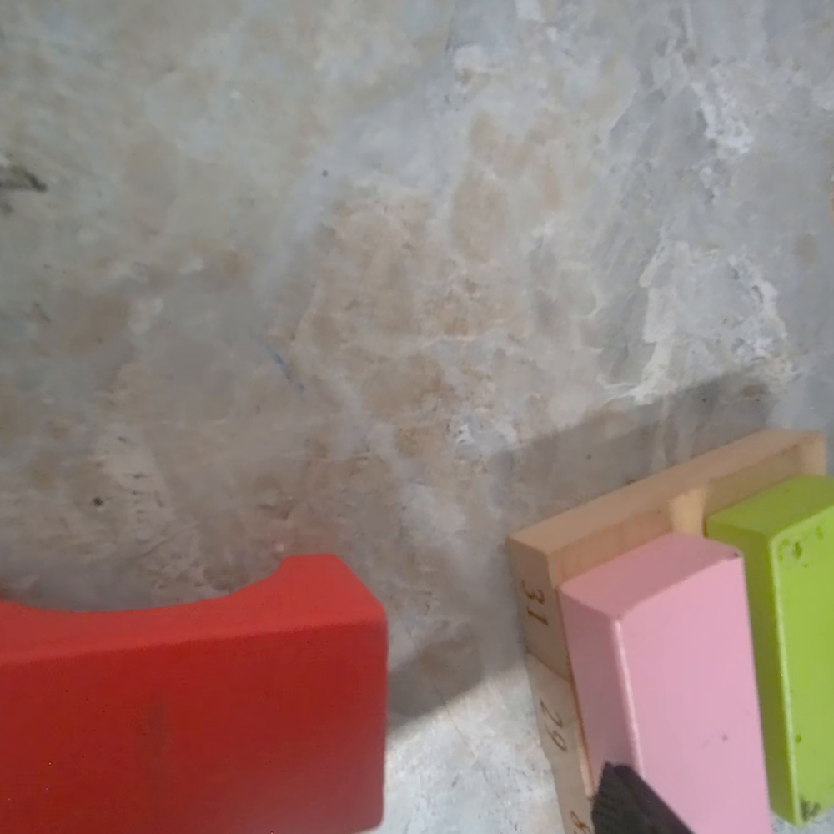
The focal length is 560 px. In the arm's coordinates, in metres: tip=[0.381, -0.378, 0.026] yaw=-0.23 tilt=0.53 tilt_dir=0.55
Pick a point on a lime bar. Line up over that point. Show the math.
Lime bar: at (812, 636)
Going straight down, the gripper lands at: (379, 750)
Gap right in the image ≈ 0.079 m
Gap up in the image ≈ 0.019 m
Image right, in the arm's axes = (cos(yaw), sin(yaw)) = (cos(-0.23), sin(-0.23)) = (0.974, -0.228)
Image up, in the arm's axes = (-sin(yaw), cos(yaw)) = (0.228, 0.974)
Move = gap right × image right + gap up × image up = 0.079 × (0.974, -0.228) + 0.019 × (0.228, 0.974) = (0.081, 0.000) m
New position = tip + move = (0.381, -0.378) + (0.081, 0.000) = (0.462, -0.378) m
Distance to move = √(0.081² + 0.000²) = 0.081 m
Lined up before moving (within 0.02 m)? 0.081 ≥ 0.02, so no
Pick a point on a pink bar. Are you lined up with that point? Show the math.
Pink bar: at (672, 695)
Going straight down, the gripper lands at: (379, 750)
Gap right in the image ≈ 0.043 m
Gap up in the image ≈ 0.015 m
Image right, in the arm's axes = (cos(yaw), sin(yaw)) = (cos(-0.23), sin(-0.23)) = (0.974, -0.228)
Image up, in the arm's axes = (-sin(yaw), cos(yaw)) = (0.228, 0.974)
Move = gap right × image right + gap up × image up = 0.043 × (0.974, -0.228) + 0.015 × (0.228, 0.974) = (0.045, 0.005) m
New position = tip + move = (0.381, -0.378) + (0.045, 0.005) = (0.426, -0.373) m
Distance to move = √(0.045² + 0.005²) = 0.045 m
Lined up (within 0.02 m)? 0.045 ≥ 0.02, so no
